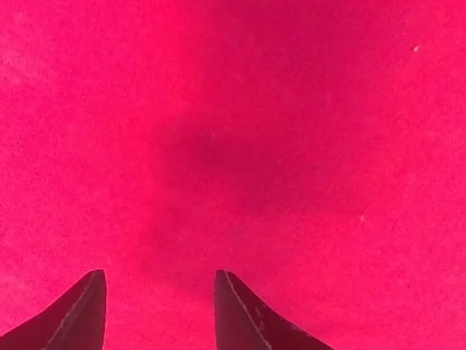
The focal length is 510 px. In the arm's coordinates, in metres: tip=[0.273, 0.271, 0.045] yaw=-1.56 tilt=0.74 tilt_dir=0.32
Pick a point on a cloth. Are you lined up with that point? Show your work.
Cloth: pixel (5, 101)
Where the gripper would land if lowered vertically: (179, 259)
Gap right in the image ≈ -0.063 m
Gap up in the image ≈ 0.055 m
Image right, in the arm's axes = (cos(yaw), sin(yaw)) = (cos(-1.56), sin(-1.56)) = (0.011, -1.000)
Image up, in the arm's axes = (-sin(yaw), cos(yaw)) = (1.000, 0.011)
Move = gap right × image right + gap up × image up = -0.063 × (0.011, -1.000) + 0.055 × (1.000, 0.011) = (0.054, 0.064) m
Target = tip + move = (0.273, 0.271) + (0.054, 0.064) = (0.327, 0.335) m
Distance to move = √(0.054² + 0.064²) = 0.084 m
Lined up (within 0.02 m)? 0.084 ≥ 0.02, so no
